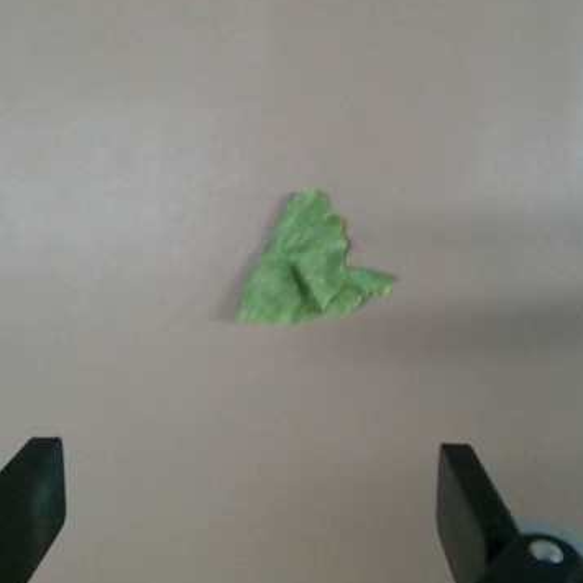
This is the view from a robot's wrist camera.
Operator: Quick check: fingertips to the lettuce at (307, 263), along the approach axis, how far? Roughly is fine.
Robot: 33 cm
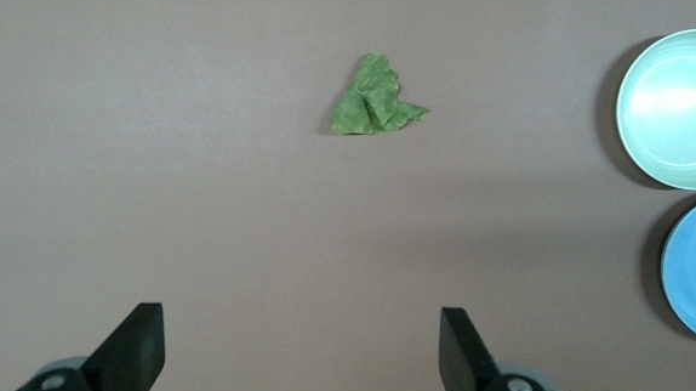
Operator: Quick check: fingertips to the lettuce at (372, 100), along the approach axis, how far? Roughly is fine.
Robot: 43 cm
